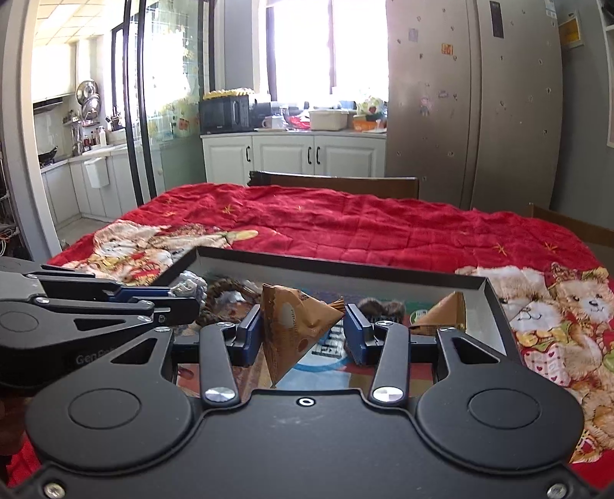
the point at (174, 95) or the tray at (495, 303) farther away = the point at (174, 95)
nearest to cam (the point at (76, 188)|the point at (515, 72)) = the point at (515, 72)
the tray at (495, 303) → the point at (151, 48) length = 7.6 ft
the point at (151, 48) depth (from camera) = 4.9 ft
